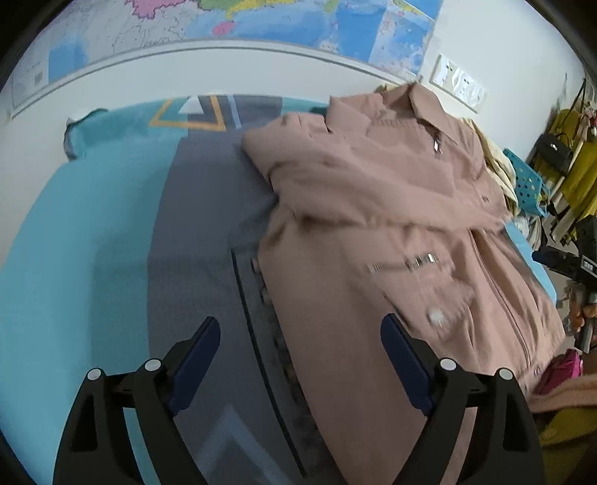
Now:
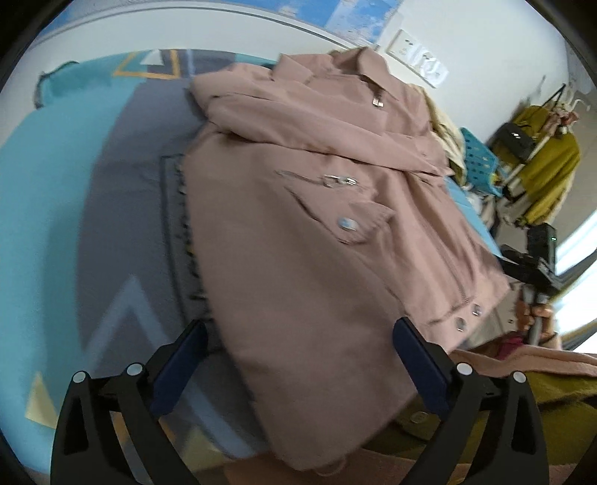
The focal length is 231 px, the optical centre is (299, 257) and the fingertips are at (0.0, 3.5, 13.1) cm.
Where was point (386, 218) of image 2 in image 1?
[469, 302]
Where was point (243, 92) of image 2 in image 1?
[309, 158]
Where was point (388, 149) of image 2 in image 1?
[460, 211]
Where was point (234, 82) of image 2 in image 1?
[295, 145]
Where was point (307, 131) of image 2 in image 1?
[385, 205]
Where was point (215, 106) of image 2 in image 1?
[282, 179]
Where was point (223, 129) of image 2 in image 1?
[299, 213]
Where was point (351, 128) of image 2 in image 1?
[425, 193]
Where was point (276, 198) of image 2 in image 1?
[371, 304]
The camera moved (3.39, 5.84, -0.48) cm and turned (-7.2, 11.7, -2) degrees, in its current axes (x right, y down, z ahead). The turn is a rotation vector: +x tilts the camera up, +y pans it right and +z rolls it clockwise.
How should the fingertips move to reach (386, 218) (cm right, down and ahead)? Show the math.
Same point in image 1: (469, 302)
Lens distortion: too large to triangulate
Depth ≈ 20.4 cm
Right of the camera ≈ 8.2 cm
Down from the camera ≈ -3.6 cm
From the fingertips = (right, down, depth) - fingertips = (8.2, -3.6, 20.4) - (0.0, 3.5, 13.1) = (8.2, -7.1, 7.3) cm
Between the fingers? no
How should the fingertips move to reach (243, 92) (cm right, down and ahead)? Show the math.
Same point in image 1: (309, 158)
Lens distortion: too large to triangulate
Depth ≈ 20.4 cm
Right of the camera ≈ -6.3 cm
Down from the camera ≈ -18.4 cm
From the fingertips = (right, down, depth) - fingertips = (-6.3, -18.4, 20.4) - (0.0, 3.5, 13.1) = (-6.3, -21.9, 7.3) cm
Between the fingers? no
